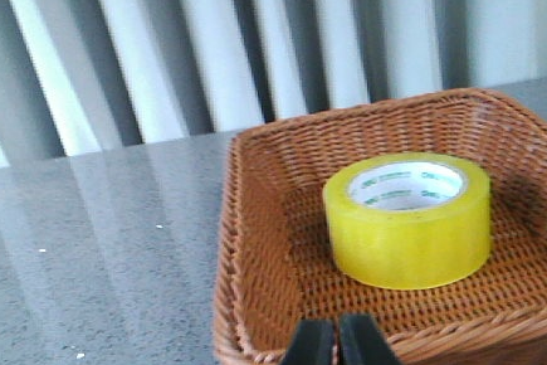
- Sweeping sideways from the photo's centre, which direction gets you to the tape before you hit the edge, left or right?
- right
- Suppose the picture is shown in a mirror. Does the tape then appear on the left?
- yes
